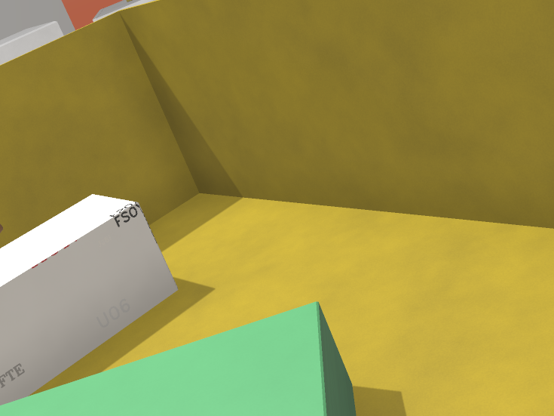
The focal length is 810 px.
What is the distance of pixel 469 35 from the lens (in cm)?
40.7

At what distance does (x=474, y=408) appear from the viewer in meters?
0.328

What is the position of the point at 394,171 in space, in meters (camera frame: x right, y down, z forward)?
(0.073, -0.023, 0.504)

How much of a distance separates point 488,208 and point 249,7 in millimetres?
200

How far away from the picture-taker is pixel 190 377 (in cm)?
33.6

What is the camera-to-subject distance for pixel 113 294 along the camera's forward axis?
51.2cm

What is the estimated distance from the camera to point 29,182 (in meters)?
0.618

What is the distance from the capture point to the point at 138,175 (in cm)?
67.4

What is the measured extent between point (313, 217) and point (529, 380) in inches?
10.10

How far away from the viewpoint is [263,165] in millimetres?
612

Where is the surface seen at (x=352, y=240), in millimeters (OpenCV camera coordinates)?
(47, 20, 511)

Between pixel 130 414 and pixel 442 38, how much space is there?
9.56 inches

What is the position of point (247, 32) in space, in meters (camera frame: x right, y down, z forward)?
(-0.020, -0.117, 0.542)

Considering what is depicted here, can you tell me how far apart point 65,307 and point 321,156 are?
0.194 metres

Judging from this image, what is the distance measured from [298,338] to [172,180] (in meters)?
0.382

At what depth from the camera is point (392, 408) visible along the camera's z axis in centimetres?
34.7

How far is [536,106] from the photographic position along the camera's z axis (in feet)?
1.312
